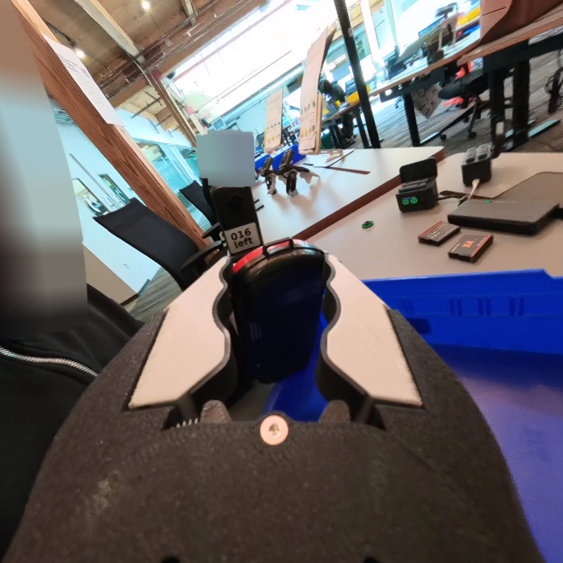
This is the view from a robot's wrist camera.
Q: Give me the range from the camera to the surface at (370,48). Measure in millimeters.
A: It's about 4881 mm away.
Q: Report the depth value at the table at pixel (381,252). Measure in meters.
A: The depth is 0.491 m.
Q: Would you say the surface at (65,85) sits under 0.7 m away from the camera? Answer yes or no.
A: no
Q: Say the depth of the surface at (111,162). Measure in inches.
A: 60.2 in.
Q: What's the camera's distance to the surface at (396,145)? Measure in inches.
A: The depth is 131.8 in.
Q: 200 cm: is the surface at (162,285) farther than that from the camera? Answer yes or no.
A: yes
